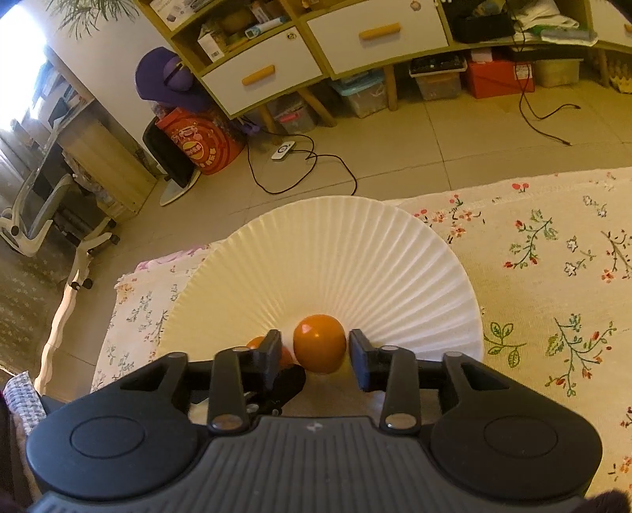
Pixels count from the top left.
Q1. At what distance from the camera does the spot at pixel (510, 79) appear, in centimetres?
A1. Seen from the camera, the spot at pixel (510, 79) lies at a depth of 59.9 centimetres.

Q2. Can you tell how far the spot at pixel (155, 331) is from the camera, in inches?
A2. The estimated depth of the spot at pixel (155, 331) from the camera is 10.5 inches.

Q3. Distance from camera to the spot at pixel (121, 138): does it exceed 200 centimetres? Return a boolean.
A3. false

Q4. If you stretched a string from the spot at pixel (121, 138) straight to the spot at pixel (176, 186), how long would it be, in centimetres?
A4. The vector from the spot at pixel (121, 138) to the spot at pixel (176, 186) has a length of 59.1 centimetres.

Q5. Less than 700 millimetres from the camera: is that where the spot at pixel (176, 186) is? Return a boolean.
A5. false

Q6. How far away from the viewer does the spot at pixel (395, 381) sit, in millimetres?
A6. From where the picture was taken, the spot at pixel (395, 381) is about 74 millimetres away.

